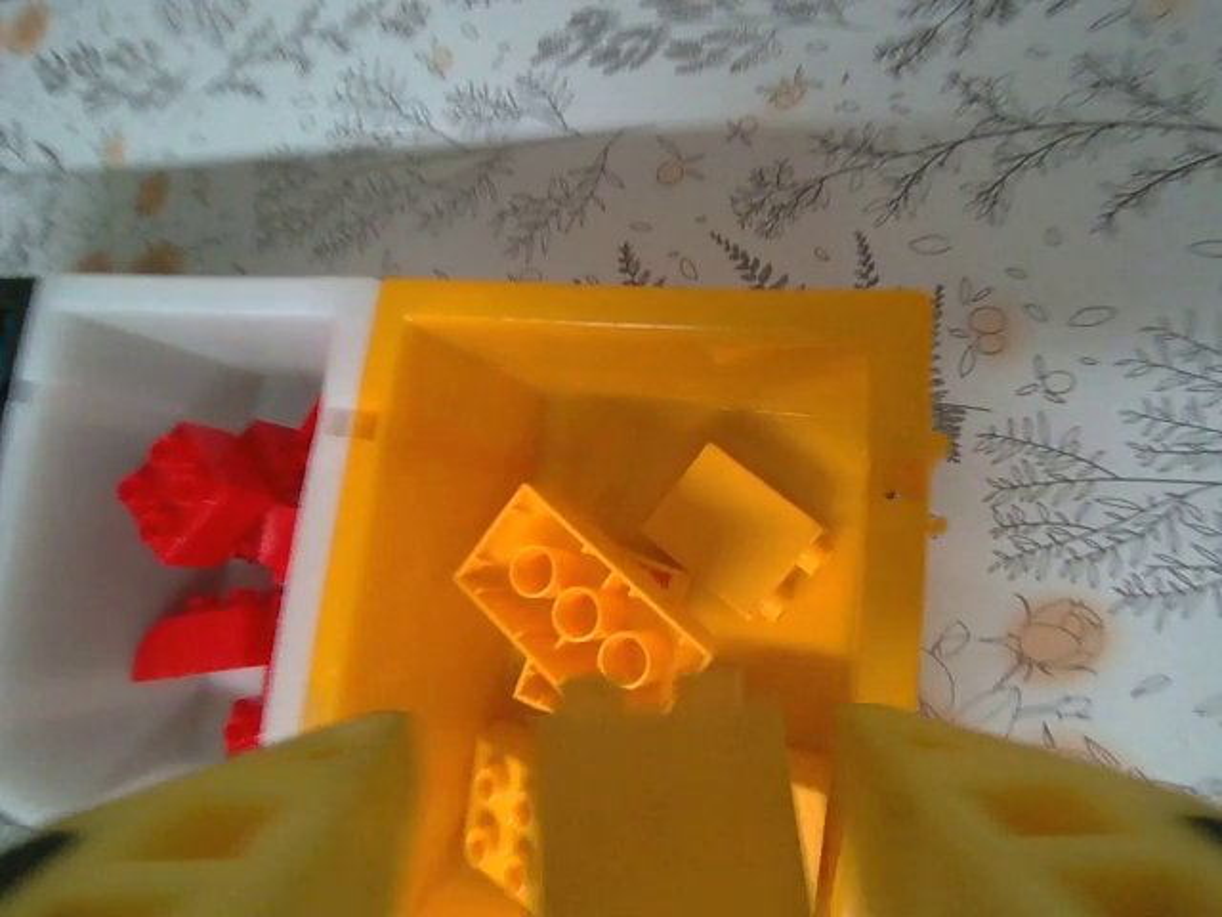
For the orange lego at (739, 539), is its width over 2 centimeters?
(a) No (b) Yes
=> b
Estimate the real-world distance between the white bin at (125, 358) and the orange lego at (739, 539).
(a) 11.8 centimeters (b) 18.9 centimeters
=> b
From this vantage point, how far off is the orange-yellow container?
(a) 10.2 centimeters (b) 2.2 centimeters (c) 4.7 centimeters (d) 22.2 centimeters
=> d
